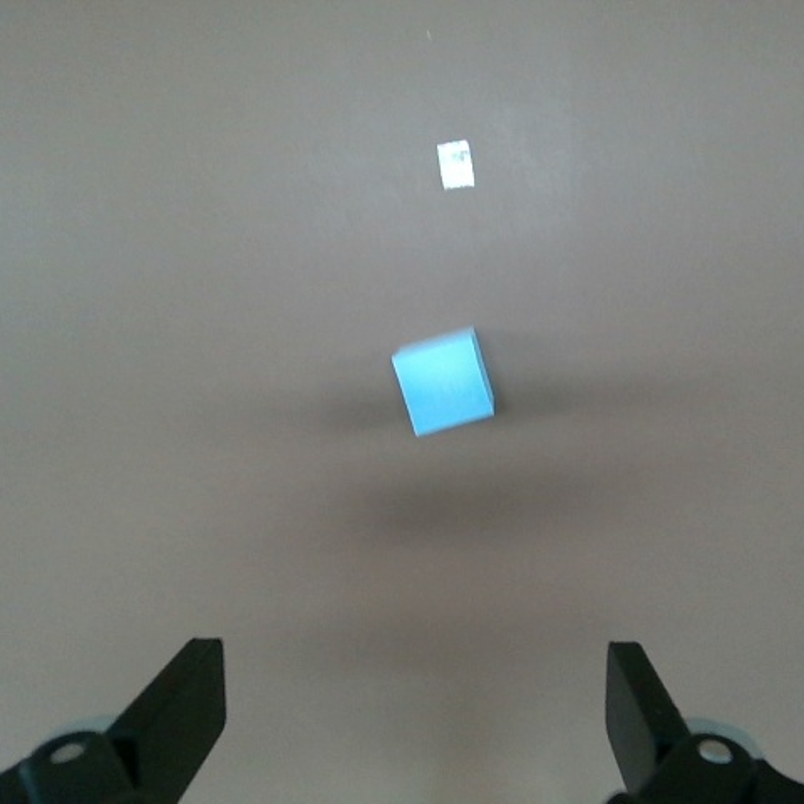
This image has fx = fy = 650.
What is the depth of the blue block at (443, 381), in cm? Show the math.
Physical span ≈ 6.5 cm
Edge pixels: (431, 338), (455, 424)
Span in the image = √((455 - 431)² + (424 - 338)²) = 89 px
Depth = focal length × physical span / span in the image = 650 × 6.5 / 89 = 47.5 cm
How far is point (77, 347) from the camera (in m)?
0.526
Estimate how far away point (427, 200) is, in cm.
49.3
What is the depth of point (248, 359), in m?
0.525
